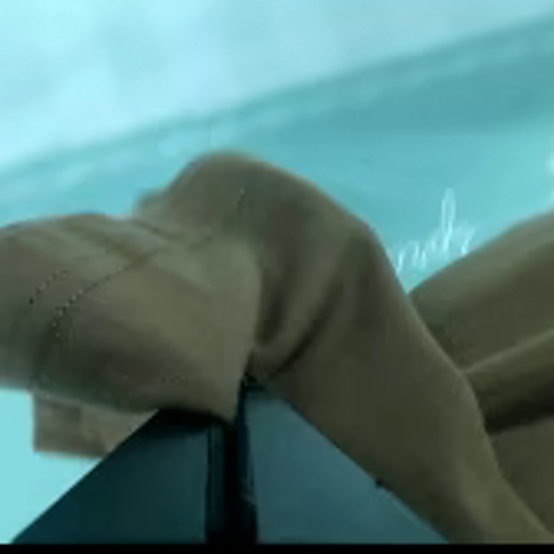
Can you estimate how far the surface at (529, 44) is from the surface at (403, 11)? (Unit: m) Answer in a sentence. That's roughly 0.091 m.
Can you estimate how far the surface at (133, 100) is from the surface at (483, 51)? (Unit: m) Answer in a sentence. That's roughly 0.244 m.
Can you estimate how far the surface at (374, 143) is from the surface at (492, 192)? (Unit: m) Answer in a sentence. That's roughly 0.086 m.
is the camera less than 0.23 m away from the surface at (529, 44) No.
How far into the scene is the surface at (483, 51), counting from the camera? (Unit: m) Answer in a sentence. It's about 0.559 m away.
